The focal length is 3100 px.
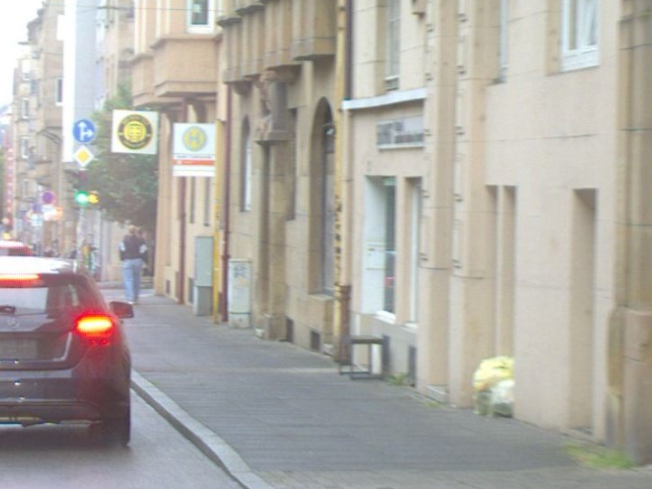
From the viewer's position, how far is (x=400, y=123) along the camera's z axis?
35.1m

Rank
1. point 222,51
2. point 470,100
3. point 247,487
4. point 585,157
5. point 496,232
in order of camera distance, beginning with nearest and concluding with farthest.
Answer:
point 247,487 < point 585,157 < point 496,232 < point 470,100 < point 222,51

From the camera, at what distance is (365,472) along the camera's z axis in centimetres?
2126

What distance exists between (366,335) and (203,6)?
21649 millimetres

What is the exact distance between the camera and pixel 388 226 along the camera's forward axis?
36327mm

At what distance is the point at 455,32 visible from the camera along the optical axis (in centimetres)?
3109

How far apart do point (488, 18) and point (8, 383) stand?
7.14 metres

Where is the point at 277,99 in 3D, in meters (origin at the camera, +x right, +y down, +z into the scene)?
(-0.80, -2.36, 50.78)

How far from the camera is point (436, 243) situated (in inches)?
1281

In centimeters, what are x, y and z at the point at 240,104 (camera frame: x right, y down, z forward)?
(-161, -262, 5838)

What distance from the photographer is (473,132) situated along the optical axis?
2942 centimetres

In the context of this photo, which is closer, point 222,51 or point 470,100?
point 470,100

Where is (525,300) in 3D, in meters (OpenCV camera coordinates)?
(1.70, 0.47, 26.56)

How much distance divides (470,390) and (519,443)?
17.1ft

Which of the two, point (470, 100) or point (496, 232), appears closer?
point (496, 232)

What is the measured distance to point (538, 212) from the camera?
26478 millimetres

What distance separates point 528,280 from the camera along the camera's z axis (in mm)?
26521

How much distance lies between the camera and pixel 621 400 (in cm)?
2251

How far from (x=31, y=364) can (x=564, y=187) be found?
16.2ft

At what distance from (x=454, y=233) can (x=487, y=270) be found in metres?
2.08

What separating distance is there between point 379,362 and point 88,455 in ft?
46.4

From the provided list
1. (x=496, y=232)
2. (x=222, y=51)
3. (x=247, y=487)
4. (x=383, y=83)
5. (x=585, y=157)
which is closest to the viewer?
(x=247, y=487)

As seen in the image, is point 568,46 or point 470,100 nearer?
point 568,46
